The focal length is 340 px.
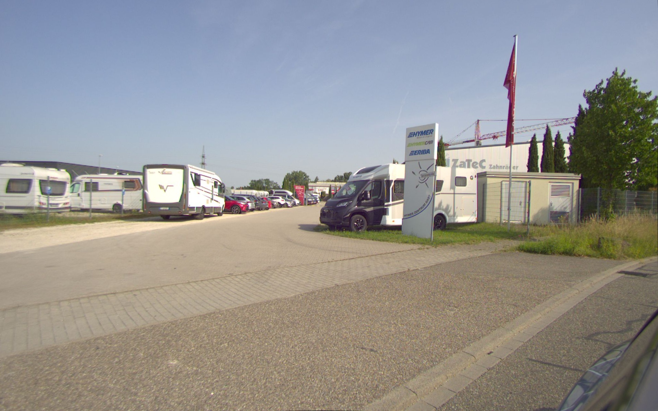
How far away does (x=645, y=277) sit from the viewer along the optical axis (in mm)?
6968

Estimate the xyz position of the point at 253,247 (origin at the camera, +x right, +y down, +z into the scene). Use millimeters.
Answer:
(-1852, 1140, 8881)

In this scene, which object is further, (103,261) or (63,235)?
(63,235)

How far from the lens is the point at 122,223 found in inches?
613

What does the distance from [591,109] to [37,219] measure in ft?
73.3

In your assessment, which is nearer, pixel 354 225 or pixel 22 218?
pixel 354 225

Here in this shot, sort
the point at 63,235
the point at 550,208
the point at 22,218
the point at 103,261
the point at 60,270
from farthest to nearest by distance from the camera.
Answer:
1. the point at 550,208
2. the point at 22,218
3. the point at 63,235
4. the point at 103,261
5. the point at 60,270

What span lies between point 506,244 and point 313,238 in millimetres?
5758

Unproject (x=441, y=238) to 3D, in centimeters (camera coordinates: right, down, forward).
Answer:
(391, 119, 1135)

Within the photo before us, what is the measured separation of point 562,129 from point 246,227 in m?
31.2

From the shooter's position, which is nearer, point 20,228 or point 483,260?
point 483,260

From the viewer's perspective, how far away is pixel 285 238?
10.7m

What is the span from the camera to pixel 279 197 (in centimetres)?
4653

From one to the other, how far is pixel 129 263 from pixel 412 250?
6.51m

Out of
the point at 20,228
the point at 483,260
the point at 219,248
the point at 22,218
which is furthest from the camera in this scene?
the point at 22,218

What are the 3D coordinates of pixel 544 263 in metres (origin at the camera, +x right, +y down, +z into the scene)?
(5.11, 1.38, 7.90)

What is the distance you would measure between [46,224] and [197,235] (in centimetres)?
821

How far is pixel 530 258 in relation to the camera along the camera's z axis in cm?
842

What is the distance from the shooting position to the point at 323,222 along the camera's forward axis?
552 inches

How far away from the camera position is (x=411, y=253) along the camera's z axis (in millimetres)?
8406

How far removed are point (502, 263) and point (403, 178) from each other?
657cm

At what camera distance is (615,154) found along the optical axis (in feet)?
36.5

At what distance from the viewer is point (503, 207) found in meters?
16.2
